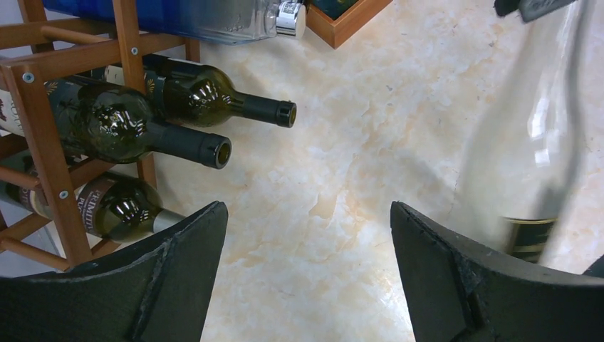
Looking through the wrist camera, on which side of the gripper would you find the wine bottle @ (x=191, y=92): right or left?
left
Swinging the camera right or left: which one points it more at the wine bottle @ (x=191, y=92)?
left
Suppose a camera move to centre the wine rack @ (x=97, y=51) is too small. Which side of centre will the wine rack @ (x=97, y=51) still be on, right or left?
left
